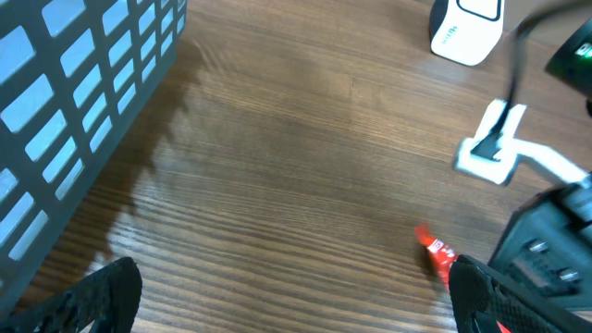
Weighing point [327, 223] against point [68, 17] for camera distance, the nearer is point [68, 17].
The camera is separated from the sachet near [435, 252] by 25.8 centimeters.
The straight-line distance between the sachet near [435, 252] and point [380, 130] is 14.5 centimeters.
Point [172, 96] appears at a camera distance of 29.9 centimeters.
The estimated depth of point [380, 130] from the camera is 34.3 centimeters.
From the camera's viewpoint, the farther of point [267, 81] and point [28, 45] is point [267, 81].
